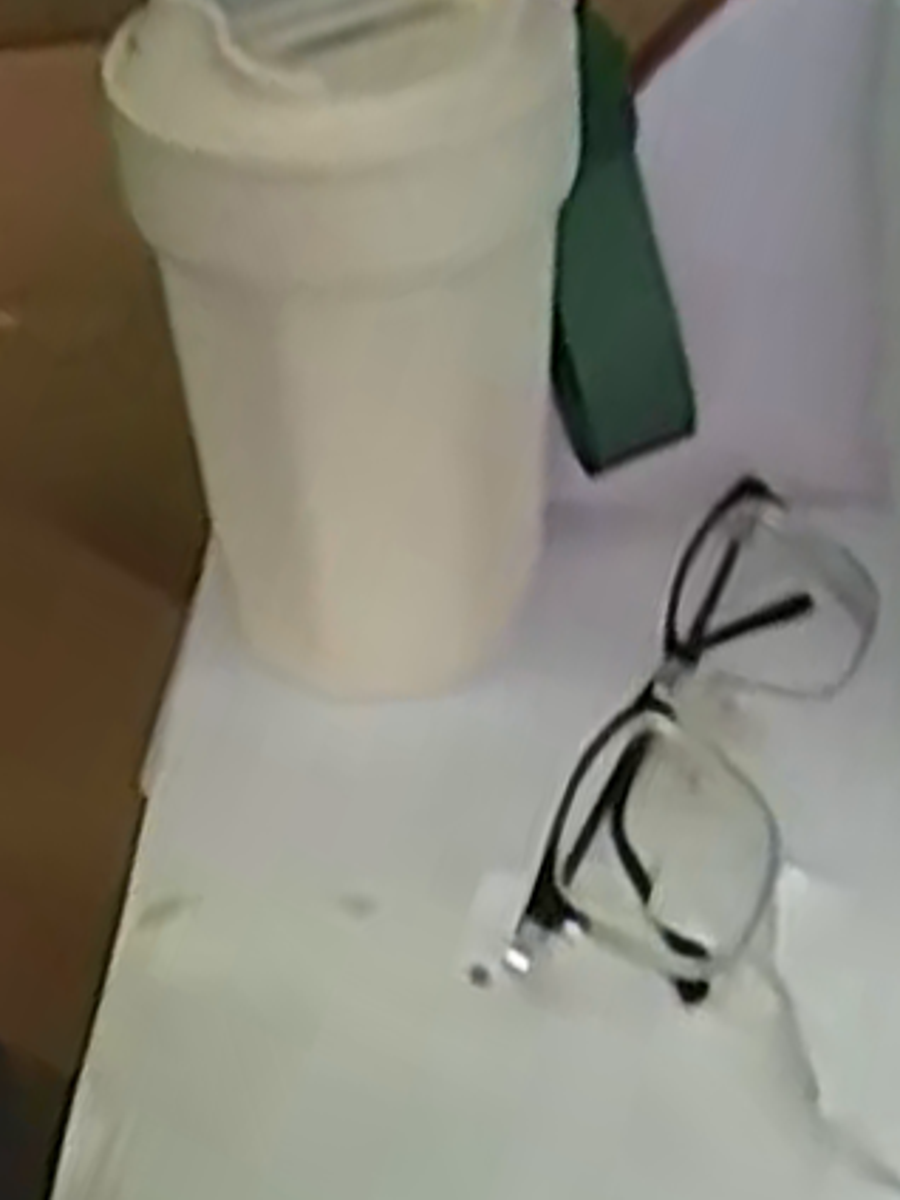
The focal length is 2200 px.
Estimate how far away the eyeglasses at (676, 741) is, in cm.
43.8
